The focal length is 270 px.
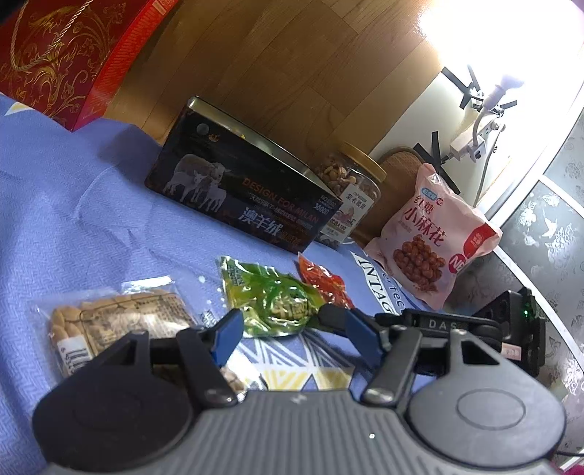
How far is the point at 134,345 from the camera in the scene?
80mm

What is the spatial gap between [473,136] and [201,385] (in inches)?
22.50

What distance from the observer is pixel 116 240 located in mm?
147

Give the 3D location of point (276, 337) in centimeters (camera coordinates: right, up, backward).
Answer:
(-1.5, -6.2, -18.8)

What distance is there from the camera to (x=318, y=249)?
39.3 centimetres

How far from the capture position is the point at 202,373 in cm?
6.8

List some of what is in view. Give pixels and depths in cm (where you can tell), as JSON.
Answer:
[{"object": "black box", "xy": [241, 183], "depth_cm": 25.1}, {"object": "pink snack bag", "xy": [431, 241], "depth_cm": 48.5}, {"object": "red gift box", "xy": [62, 55]}, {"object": "green snack packet", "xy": [272, 301], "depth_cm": 20.0}, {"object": "nut jar", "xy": [350, 186], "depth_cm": 38.7}, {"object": "blue cloth", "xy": [91, 205], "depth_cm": 14.7}]

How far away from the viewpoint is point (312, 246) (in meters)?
0.390

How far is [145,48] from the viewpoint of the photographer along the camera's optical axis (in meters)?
0.252

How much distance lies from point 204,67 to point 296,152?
8.15 inches

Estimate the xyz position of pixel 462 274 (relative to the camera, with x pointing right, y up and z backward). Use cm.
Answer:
(48.4, -7.1, -69.3)

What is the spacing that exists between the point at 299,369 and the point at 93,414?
152 mm

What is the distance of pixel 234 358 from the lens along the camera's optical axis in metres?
0.149

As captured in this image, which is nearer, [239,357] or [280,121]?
[239,357]

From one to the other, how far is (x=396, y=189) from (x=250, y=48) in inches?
14.79

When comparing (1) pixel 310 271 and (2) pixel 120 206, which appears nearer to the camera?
(2) pixel 120 206

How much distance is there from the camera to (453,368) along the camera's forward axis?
2.53 inches
